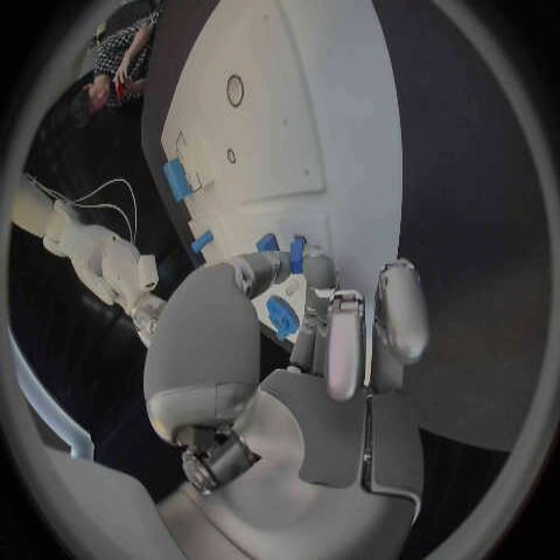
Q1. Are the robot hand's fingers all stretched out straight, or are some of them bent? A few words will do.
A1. Some are bent.

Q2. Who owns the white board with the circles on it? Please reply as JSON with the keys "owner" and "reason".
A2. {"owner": null, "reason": "The photo doesn't show who owns the board."}

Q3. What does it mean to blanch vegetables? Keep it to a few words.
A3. Boil briefly, then chill in ice water.

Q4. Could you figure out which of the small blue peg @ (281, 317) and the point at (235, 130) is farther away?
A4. small blue peg @ (281, 317)

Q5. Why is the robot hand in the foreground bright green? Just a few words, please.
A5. It isn't green; it's grey.

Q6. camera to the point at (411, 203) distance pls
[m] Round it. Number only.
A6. 0.07

